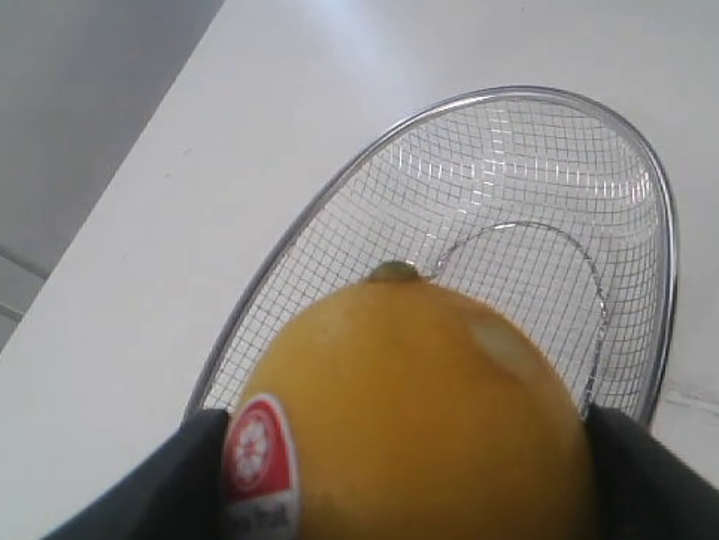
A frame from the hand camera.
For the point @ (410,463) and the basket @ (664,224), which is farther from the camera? the basket
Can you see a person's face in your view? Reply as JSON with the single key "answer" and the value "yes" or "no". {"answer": "no"}
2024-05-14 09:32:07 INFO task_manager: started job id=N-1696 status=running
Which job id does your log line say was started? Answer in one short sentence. The job id is N-1696.
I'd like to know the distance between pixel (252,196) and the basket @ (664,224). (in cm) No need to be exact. approx. 32 cm
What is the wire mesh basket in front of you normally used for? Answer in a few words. Holding or draining food
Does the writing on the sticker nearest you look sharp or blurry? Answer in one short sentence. The writing on the sticker looks blurry.
